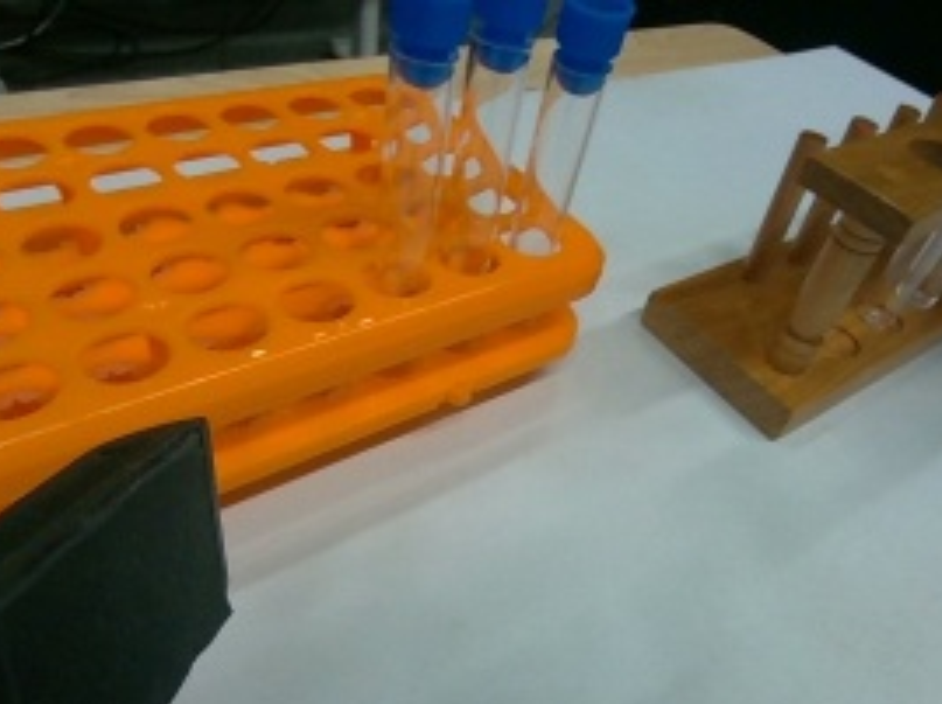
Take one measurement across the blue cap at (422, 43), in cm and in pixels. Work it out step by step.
Physical size ≈ 1.3 cm
Endpoints: (393, 43), (460, 43)
Size in the image = 460 - 393 = 67 px
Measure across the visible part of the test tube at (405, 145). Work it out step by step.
Physical size ≈ 1.4 cm
Endpoints: (383, 144), (446, 148)
Size in the image = √((446 - 383)² + (148 - 144)²) = 63 px
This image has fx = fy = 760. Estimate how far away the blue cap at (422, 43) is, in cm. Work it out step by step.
Distance from the camera = focal length × physical size / size in the image = 760 × 1.3 / 67 = 14.7 cm
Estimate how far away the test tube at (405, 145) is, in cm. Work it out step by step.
Distance from the camera = focal length × physical size / size in the image = 760 × 1.4 / 63 = 16.9 cm
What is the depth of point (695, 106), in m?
0.429
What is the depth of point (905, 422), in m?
0.271
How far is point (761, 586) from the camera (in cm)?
21.2
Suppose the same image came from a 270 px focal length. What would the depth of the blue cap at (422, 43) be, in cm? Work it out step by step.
Distance from the camera = focal length × physical size / size in the image = 270 × 1.3 / 67 = 5.2 cm
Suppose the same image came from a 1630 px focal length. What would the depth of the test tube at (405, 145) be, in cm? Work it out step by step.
Distance from the camera = focal length × physical size / size in the image = 1630 × 1.4 / 63 = 36.2 cm
